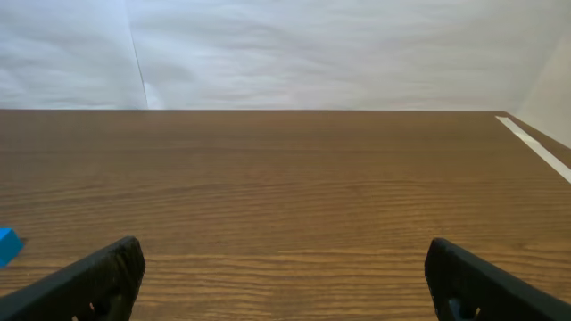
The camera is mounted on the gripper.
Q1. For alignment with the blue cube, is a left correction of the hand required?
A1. Yep

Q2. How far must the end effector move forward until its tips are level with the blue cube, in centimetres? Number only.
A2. 14.4

